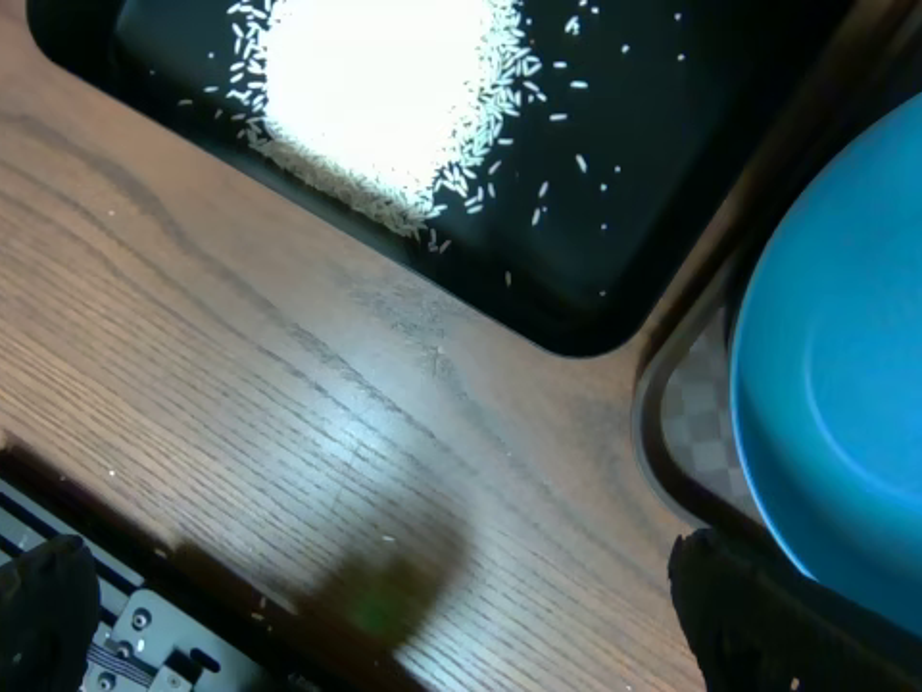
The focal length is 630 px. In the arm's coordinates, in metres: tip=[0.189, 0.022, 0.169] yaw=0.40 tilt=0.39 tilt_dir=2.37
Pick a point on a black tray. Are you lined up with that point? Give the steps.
Black tray: pixel (671, 116)
Spot straight below the gripper: (445, 385)
Gap right in the picture ~ 0.087 m
Gap up in the picture ~ 0.110 m
Picture right, in the arm's axes = (cos(yaw), sin(yaw)) = (cos(0.40), sin(0.40)) = (0.921, 0.389)
Picture up, in the arm's axes = (-sin(yaw), cos(yaw)) = (-0.389, 0.921)
Move = gap right * picture right + gap up * picture up = 0.087 * (0.921, 0.389) + 0.110 * (-0.389, 0.921) = (0.037, 0.135) m
Goal = tip + move = (0.189, 0.022) + (0.037, 0.135) = (0.226, 0.157) m
Length of the move = sqrt(0.037**2 + 0.135**2) = 0.140 m
Lined up (within 0.02 m)? 0.140 >= 0.02, so no
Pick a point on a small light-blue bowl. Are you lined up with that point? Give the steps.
Small light-blue bowl: pixel (859, 395)
Spot straight below the gripper: (445, 385)
Gap right in the picture ~ 0.161 m
Gap up in the picture ~ 0.003 m
Picture right, in the arm's axes = (cos(yaw), sin(yaw)) = (cos(0.40), sin(0.40)) = (0.921, 0.389)
Picture up, in the arm's axes = (-sin(yaw), cos(yaw)) = (-0.389, 0.921)
Move = gap right * picture right + gap up * picture up = 0.161 * (0.921, 0.389) + 0.003 * (-0.389, 0.921) = (0.147, 0.065) m
Goal = tip + move = (0.189, 0.022) + (0.147, 0.065) = (0.336, 0.087) m
Length of the move = sqrt(0.147**2 + 0.065**2) = 0.161 m
Lined up (within 0.02 m)? 0.161 >= 0.02, so no
